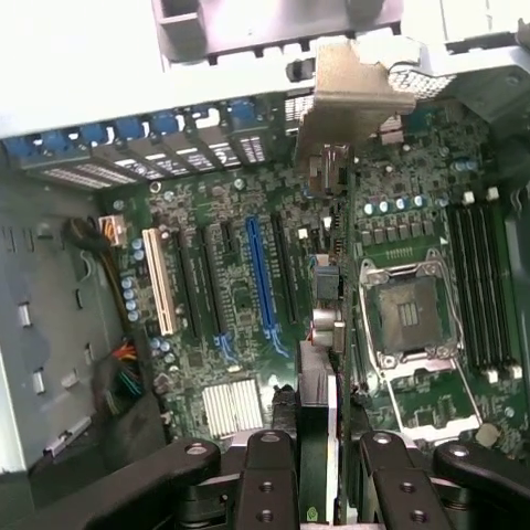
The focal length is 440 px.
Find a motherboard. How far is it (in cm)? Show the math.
Position in the image: (228, 269)
Edges: (152, 362), (508, 269)
Size in pixels = √((508 - 152)² + (362 - 269)²) = 368 px
Actual size ≈ 30.8 cm
Distance from the camera = focal length · actual size / size in pixels = 440 · 30.8 / 368 = 36.8 cm
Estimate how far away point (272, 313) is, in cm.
35.6
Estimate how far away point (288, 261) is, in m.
0.36
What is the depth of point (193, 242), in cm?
35.8
